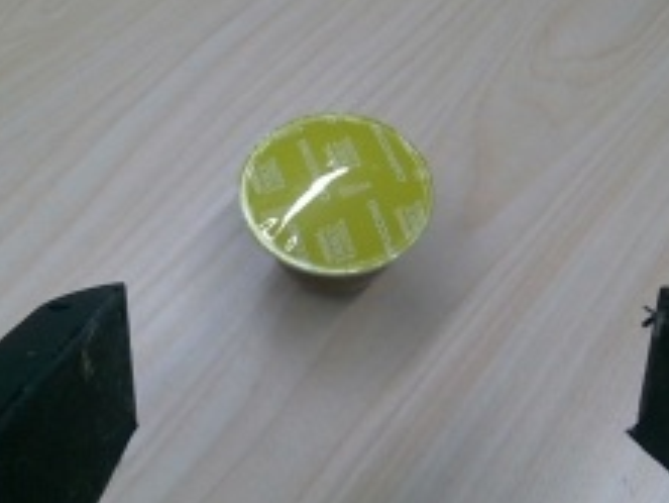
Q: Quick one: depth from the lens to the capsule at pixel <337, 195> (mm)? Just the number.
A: 180
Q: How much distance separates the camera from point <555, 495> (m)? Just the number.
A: 0.174
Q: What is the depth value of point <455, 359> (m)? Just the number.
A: 0.194
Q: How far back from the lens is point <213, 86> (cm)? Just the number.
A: 24.9
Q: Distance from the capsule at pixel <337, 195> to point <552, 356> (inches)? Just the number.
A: 3.2
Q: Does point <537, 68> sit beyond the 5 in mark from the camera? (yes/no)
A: yes
